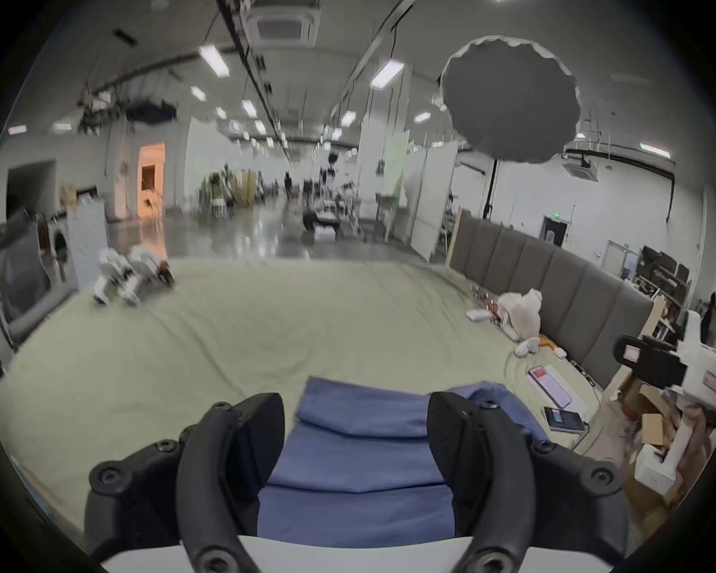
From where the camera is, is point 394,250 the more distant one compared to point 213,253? Yes.
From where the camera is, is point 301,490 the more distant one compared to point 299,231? No.
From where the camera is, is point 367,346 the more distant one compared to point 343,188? No.
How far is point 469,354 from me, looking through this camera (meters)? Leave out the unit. 0.57
